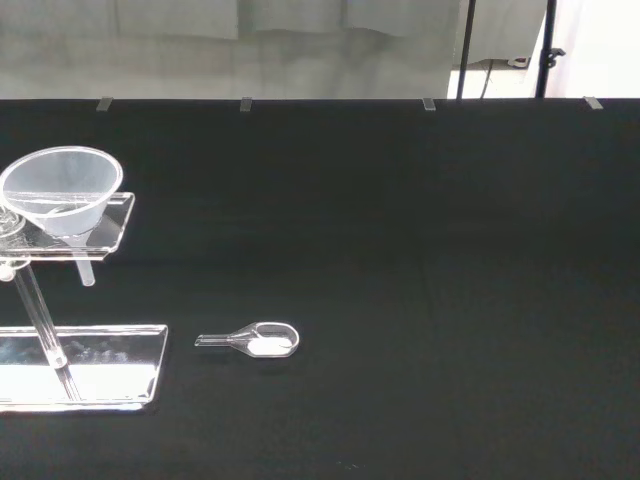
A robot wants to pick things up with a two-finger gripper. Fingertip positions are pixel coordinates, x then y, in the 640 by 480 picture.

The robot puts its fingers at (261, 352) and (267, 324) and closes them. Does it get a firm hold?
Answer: Yes

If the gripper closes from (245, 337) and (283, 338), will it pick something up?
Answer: No

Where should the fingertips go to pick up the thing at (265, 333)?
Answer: [[256, 355], [270, 321]]

